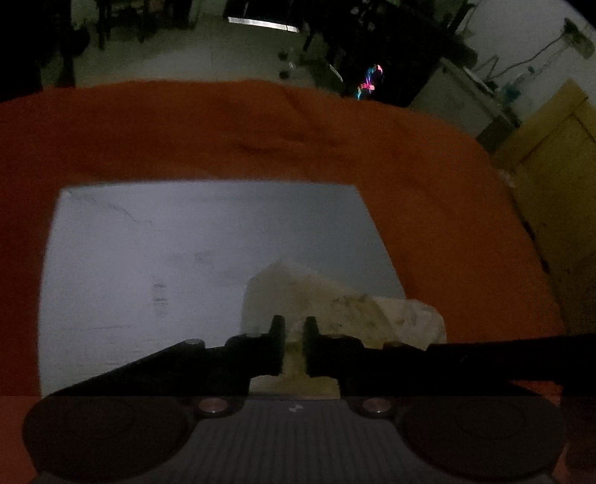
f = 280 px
Q1. So how far away from us is the spot at pixel column 322, row 150 in this picture, in centimeters?
A1. The camera sees the spot at pixel column 322, row 150 at a depth of 39.8 centimeters.

Q2. So how far away from us is the spot at pixel column 424, row 195 in this picture, in centimeters?
A2. The camera sees the spot at pixel column 424, row 195 at a depth of 43.2 centimeters.

Q3. So how far away from us is the spot at pixel column 153, row 98 in this picture, in centimeters?
A3. The camera sees the spot at pixel column 153, row 98 at a depth of 35.5 centimeters.

